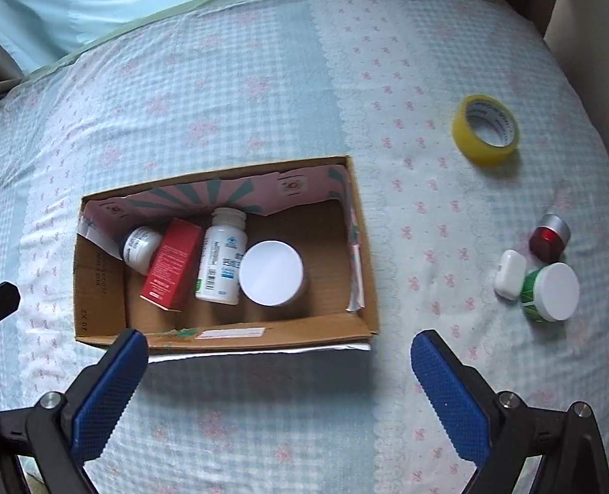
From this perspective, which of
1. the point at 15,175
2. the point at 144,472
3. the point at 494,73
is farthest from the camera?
the point at 15,175

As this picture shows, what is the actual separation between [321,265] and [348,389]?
14.7 cm

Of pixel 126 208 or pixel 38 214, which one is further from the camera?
pixel 38 214

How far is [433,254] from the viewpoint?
13.76 inches

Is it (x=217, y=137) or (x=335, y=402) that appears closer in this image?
(x=335, y=402)

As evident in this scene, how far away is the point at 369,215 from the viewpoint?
36.8 centimetres

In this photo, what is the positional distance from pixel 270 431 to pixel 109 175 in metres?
0.44

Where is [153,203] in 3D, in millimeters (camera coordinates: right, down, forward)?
(-174, -51, 327)

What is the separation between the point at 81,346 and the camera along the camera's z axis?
35.5 cm

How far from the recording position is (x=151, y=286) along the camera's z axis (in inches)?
12.76

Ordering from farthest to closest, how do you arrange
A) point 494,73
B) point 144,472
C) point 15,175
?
point 15,175
point 494,73
point 144,472

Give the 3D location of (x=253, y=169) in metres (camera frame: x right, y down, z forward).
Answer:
(-0.048, -0.075, 0.289)

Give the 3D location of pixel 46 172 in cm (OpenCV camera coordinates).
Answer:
(-50.0, -14.7, 43.7)

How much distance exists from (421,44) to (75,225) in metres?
0.65

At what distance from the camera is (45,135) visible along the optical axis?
46.0cm

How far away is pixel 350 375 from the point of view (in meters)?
0.33

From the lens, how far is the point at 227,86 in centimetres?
42.7

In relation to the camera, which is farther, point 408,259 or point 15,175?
point 15,175

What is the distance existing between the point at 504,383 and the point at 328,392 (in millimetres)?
223

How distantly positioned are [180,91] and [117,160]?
0.15 meters

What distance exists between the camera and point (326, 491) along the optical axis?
0.29m

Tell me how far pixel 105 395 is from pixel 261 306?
280 mm

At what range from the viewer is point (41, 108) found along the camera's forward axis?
48.2 centimetres
